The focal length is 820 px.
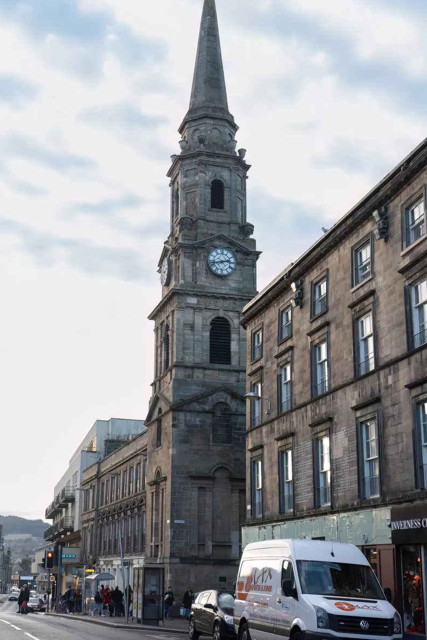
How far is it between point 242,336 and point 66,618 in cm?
1915

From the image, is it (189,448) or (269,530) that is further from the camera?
(189,448)

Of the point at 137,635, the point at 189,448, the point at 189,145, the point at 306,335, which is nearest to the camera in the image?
the point at 137,635

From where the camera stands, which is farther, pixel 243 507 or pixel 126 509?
pixel 126 509

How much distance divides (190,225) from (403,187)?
2863cm

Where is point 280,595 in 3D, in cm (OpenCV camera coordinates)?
(133, 545, 1600)

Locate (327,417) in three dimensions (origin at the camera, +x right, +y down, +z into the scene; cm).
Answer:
(383, 327, 2744)

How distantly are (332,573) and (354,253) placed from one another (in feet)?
44.8

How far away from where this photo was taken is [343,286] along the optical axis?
91.1 feet

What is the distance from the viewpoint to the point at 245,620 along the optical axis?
18205 millimetres

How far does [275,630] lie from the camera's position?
52.7 ft

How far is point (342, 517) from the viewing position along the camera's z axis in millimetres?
25638

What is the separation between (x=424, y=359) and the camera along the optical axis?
22.0 meters

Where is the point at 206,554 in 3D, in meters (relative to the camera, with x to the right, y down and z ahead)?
(-0.39, 12.96, 44.73)

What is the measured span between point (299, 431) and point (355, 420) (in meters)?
4.82

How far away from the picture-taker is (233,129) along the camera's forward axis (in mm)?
56189

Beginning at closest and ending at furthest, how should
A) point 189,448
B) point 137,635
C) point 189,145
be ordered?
point 137,635, point 189,448, point 189,145

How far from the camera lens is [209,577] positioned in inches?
1743

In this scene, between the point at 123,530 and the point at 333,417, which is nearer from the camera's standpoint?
the point at 333,417

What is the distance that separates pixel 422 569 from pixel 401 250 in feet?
29.6

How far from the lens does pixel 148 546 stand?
161 feet

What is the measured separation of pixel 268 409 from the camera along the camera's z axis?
33599 mm

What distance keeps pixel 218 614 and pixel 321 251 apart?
13.6 m
